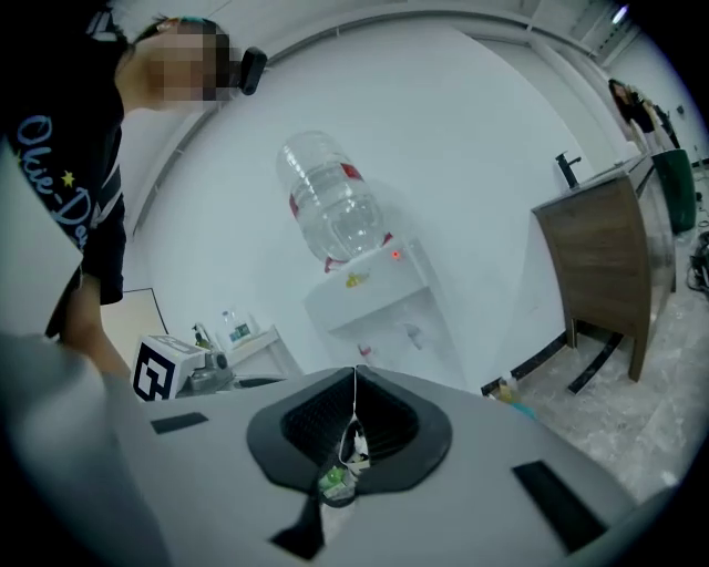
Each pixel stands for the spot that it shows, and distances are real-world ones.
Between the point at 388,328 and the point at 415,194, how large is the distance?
543mm

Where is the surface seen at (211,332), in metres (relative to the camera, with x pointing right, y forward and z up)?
(-1.027, 0.946, -0.357)

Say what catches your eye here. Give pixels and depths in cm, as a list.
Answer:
- dispenser [377,306]: 33.9 cm

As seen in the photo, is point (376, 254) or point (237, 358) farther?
point (237, 358)

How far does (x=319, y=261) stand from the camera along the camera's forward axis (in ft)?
2.36

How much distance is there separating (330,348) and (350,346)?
0.155 feet

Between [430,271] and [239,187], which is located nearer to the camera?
[430,271]

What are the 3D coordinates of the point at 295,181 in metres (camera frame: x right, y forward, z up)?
(-0.176, 0.429, 0.297)

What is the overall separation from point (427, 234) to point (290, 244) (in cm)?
60.0

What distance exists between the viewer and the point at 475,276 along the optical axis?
0.58 meters

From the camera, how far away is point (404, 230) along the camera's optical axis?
24.76 inches

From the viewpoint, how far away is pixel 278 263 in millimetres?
771

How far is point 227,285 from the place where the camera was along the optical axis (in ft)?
2.85

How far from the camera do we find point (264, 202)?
2.532 ft

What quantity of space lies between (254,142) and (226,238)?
2.101 feet

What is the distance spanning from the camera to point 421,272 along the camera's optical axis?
31.4cm

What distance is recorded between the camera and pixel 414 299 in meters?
0.33
